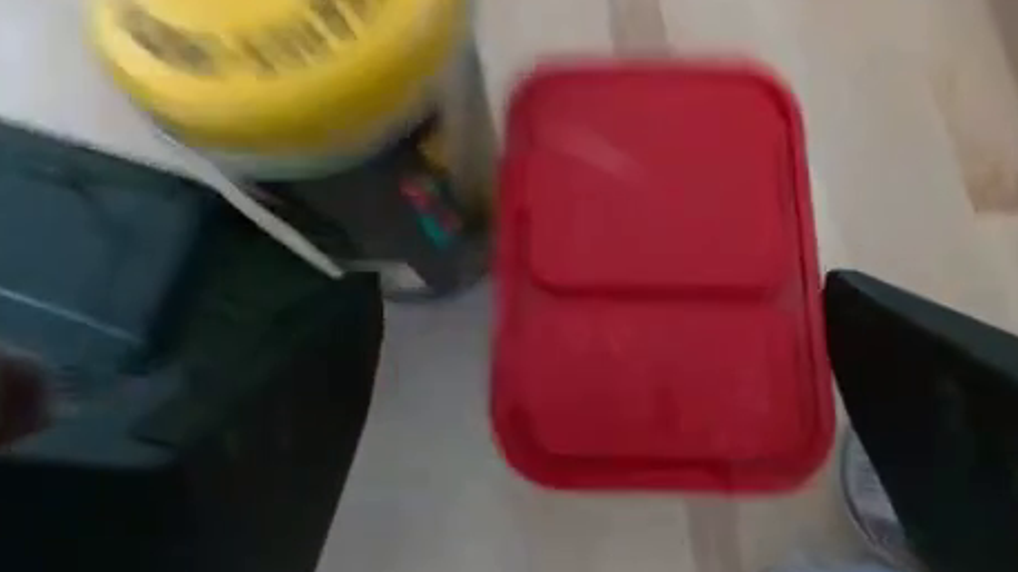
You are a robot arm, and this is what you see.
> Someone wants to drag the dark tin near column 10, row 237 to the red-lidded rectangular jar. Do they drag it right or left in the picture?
Right.
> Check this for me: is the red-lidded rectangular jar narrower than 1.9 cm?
No.
